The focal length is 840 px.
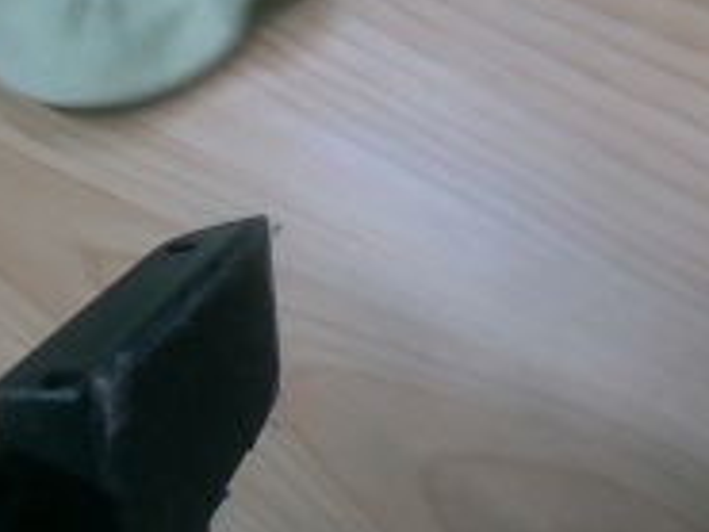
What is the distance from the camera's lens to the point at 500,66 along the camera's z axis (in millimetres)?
168

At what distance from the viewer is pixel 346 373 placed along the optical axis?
0.471 ft

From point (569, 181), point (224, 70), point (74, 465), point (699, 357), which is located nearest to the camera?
point (74, 465)

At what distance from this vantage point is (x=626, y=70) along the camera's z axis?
16.1 cm

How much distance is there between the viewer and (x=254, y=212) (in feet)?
0.535

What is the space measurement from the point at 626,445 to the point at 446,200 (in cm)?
5.6

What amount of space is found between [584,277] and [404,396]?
3.7 cm

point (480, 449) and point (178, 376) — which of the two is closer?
point (178, 376)

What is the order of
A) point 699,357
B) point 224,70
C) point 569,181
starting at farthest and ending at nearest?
point 224,70 → point 569,181 → point 699,357

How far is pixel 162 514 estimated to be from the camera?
0.250 ft

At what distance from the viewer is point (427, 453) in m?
0.134

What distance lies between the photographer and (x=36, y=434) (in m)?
0.069

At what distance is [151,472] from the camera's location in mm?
74

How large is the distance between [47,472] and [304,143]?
0.107 m

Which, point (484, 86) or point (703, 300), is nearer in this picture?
point (703, 300)

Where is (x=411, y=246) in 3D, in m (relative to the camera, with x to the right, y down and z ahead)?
(0.011, -0.004, 0.152)

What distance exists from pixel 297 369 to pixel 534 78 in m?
0.074

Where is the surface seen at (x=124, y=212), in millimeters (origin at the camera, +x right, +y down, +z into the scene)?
(-42, -10, 169)

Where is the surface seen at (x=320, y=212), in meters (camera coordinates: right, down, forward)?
(-0.006, -0.010, 0.160)

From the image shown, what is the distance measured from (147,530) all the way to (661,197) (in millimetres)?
108

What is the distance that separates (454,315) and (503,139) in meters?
0.038

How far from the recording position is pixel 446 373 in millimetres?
140

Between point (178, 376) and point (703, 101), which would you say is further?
point (703, 101)
